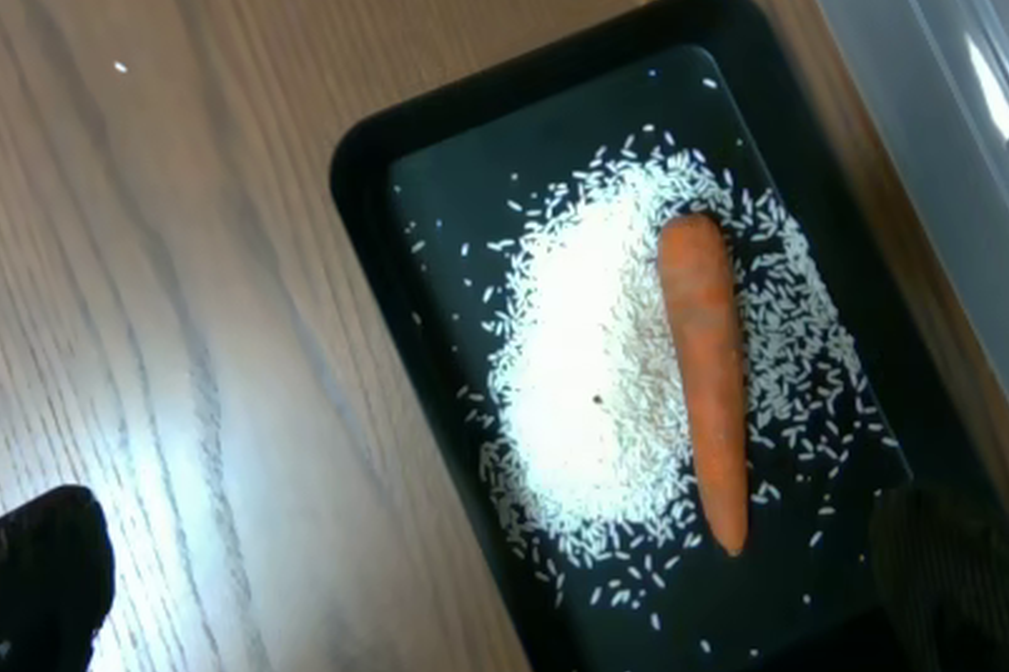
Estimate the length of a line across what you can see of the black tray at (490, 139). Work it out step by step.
Real size ≈ 20.1 cm
Edge pixels: (454, 477), (894, 288)
Apparent size = √((894 − 454)² + (477 − 288)²) = 479 px
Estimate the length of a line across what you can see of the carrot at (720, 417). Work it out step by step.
Real size ≈ 13.7 cm
Edge pixels: (687, 218), (742, 549)
Apparent size = √((742 − 687)² + (549 − 218)²) = 336 px
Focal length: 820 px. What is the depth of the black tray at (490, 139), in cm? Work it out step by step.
Distance from the camera = focal length × real size ÷ apparent size = 820 × 20.1 ÷ 479 = 34.4 cm
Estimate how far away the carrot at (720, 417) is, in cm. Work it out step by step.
Distance from the camera = focal length × real size ÷ apparent size = 820 × 13.7 ÷ 336 = 33.4 cm
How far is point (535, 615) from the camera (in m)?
0.329
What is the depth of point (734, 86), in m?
0.361
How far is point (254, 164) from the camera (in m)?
0.351
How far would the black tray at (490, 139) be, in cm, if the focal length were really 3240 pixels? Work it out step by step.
Distance from the camera = focal length × real size ÷ apparent size = 3240 × 20.1 ÷ 479 = 136.0 cm
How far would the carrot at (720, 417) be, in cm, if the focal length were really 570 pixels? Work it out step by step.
Distance from the camera = focal length × real size ÷ apparent size = 570 × 13.7 ÷ 336 = 23.2 cm
